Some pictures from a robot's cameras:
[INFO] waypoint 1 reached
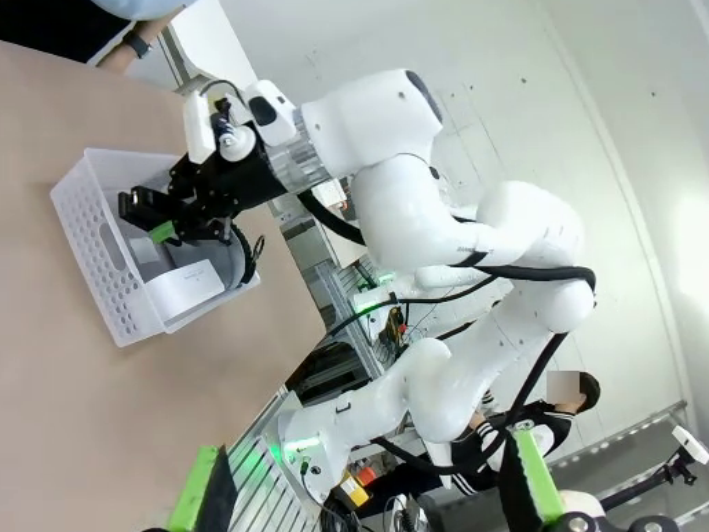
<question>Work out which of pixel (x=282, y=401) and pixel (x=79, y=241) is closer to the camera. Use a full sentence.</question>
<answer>Out of pixel (x=282, y=401) and pixel (x=79, y=241), closest to the camera is pixel (x=79, y=241).</answer>
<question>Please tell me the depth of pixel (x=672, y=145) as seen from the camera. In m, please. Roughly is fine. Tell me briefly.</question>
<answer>Pixel (x=672, y=145) sits 2.35 metres from the camera.</answer>
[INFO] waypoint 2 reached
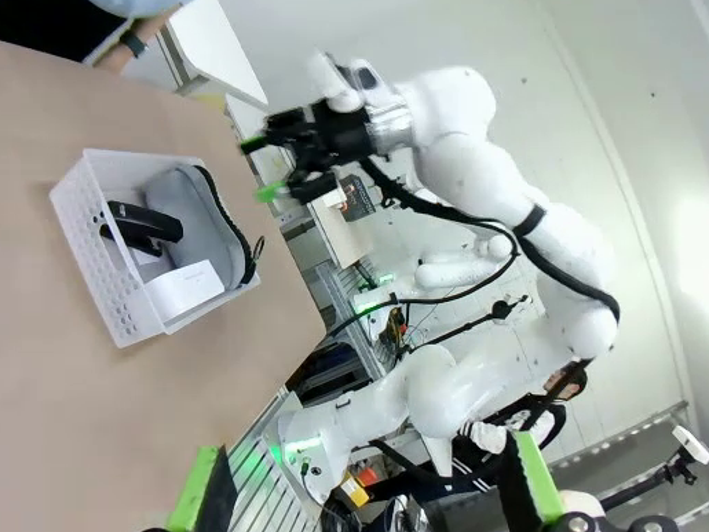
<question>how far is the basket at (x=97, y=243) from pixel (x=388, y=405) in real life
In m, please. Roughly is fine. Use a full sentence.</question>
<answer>The distance separating pixel (x=388, y=405) and the basket at (x=97, y=243) is roughly 0.66 metres.</answer>
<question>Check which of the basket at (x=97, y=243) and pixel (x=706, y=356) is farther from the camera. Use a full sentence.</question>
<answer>Measured from the camera, the farther of the basket at (x=97, y=243) and pixel (x=706, y=356) is pixel (x=706, y=356).</answer>
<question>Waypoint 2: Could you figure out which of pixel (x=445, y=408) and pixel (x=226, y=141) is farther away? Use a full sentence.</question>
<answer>Comparing how far pixel (x=445, y=408) and pixel (x=226, y=141) are from the camera, the farther is pixel (x=226, y=141).</answer>
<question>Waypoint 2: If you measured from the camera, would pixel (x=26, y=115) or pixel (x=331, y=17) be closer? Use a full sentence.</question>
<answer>In the comparison between pixel (x=26, y=115) and pixel (x=331, y=17), the closer to the camera is pixel (x=26, y=115).</answer>
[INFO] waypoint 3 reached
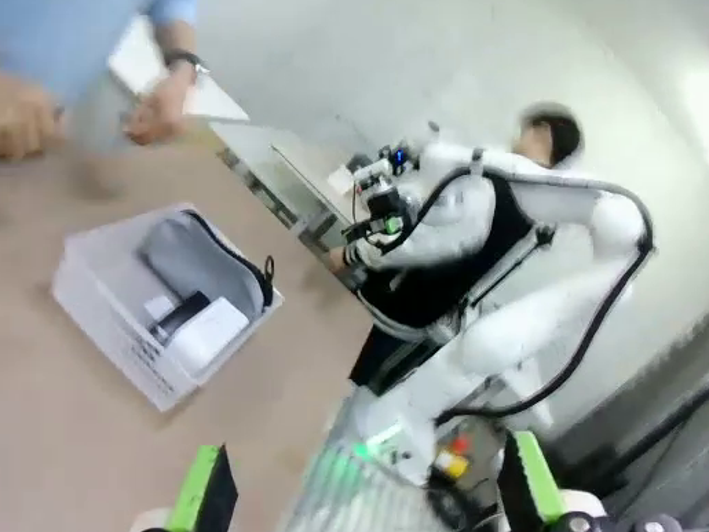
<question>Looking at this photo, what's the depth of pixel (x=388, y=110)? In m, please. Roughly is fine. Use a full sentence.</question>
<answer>The estimated depth of pixel (x=388, y=110) from the camera is 3.29 metres.</answer>
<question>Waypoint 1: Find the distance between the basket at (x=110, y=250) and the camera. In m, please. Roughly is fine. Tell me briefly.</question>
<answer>The scene depth at the basket at (x=110, y=250) is 0.47 metres.</answer>
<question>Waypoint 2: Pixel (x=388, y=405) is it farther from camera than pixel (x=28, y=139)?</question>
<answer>yes</answer>
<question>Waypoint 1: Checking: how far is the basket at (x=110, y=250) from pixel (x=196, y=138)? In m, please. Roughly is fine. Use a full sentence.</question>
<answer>The direct distance between the basket at (x=110, y=250) and pixel (x=196, y=138) works out to 0.14 metres.</answer>
